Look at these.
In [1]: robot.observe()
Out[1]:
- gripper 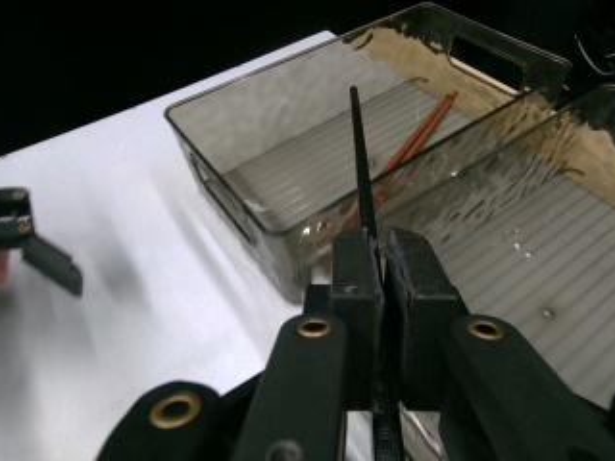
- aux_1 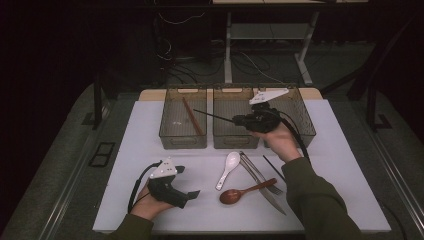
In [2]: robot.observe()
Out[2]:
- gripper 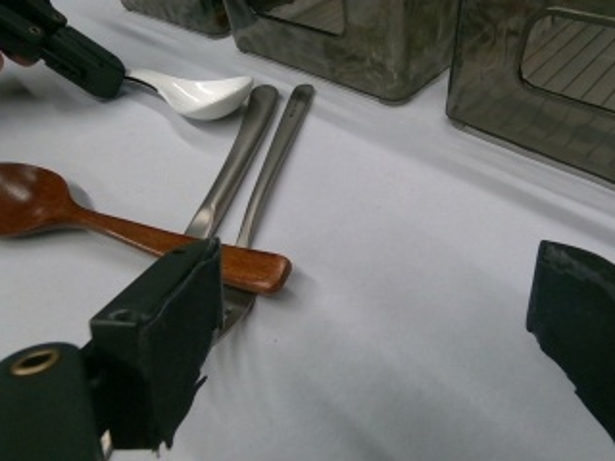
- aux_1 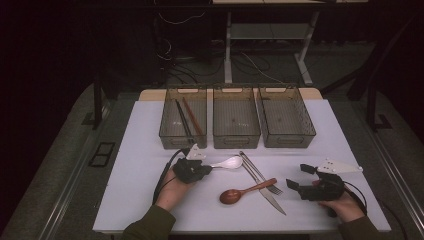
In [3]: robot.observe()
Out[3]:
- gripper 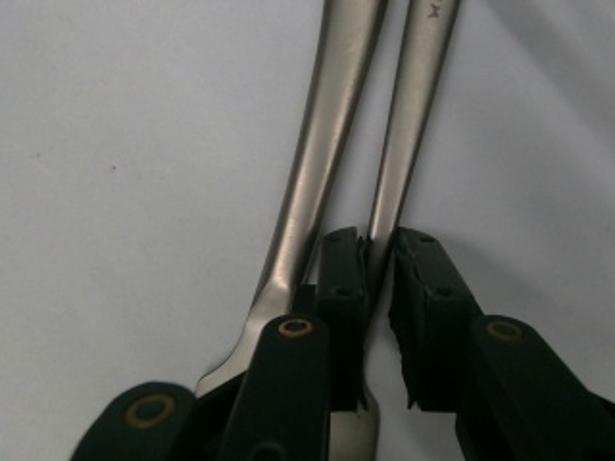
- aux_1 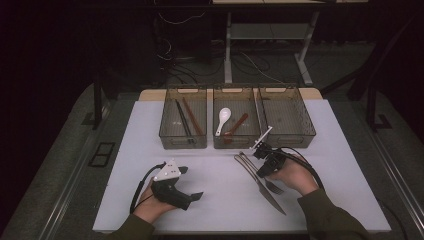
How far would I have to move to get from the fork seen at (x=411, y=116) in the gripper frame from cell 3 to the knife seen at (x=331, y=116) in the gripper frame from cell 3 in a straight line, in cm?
approx. 2 cm
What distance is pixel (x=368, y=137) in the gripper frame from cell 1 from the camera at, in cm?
approx. 37 cm
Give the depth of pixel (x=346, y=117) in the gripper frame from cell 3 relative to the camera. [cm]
approx. 10 cm
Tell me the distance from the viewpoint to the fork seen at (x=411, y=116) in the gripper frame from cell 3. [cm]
approx. 10 cm
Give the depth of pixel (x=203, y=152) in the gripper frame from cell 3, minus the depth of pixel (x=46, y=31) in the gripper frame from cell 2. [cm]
-15 cm
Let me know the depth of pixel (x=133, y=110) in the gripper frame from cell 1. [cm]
approx. 45 cm
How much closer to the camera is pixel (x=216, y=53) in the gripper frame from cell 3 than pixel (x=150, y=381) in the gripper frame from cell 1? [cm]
15 cm
